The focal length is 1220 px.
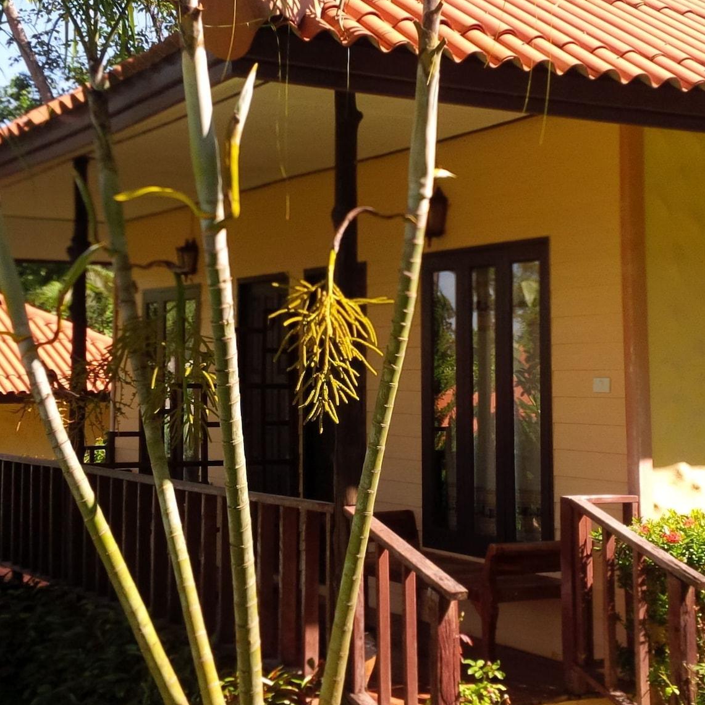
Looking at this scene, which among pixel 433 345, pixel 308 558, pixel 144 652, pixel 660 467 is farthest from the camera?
pixel 433 345

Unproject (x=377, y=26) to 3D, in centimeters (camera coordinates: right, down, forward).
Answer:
(11, -136, 507)

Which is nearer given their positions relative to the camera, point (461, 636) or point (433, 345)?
point (461, 636)

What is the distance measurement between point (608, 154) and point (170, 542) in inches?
139

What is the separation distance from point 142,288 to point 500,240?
599 cm

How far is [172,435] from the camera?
461 cm

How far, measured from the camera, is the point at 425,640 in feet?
23.1

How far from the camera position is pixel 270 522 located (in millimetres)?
5720

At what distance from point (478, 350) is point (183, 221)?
4715mm

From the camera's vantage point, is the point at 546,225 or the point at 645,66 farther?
the point at 546,225

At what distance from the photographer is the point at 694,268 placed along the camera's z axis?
6.73 meters

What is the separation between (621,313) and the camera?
6.51 metres

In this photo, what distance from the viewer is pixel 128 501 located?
23.1 feet

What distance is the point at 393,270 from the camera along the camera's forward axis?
27.7ft

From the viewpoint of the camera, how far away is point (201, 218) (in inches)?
152

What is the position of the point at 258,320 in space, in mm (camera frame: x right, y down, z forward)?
(-808, -281, 10633)

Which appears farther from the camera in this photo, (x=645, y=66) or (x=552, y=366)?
(x=552, y=366)

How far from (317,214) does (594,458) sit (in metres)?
3.56

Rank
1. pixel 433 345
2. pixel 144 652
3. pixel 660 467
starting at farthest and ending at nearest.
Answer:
pixel 433 345 > pixel 660 467 > pixel 144 652

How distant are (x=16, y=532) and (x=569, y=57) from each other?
5.52m

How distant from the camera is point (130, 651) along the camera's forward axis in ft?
19.7

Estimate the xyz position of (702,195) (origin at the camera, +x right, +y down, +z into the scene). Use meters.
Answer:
(2.00, -0.90, 6.81)

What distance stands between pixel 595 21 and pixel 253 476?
5.05m
